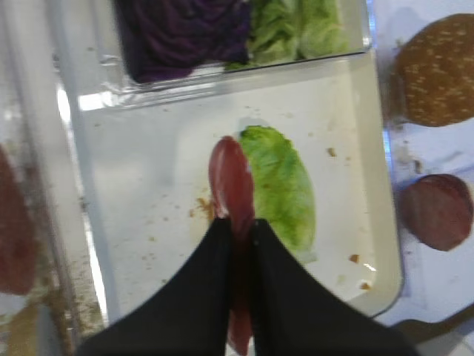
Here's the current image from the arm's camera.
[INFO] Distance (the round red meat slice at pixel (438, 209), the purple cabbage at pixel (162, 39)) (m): 0.262
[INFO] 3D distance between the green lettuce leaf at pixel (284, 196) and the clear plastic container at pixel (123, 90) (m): 0.141
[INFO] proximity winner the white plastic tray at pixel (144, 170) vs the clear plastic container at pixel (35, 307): clear plastic container
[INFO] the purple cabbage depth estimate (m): 0.249
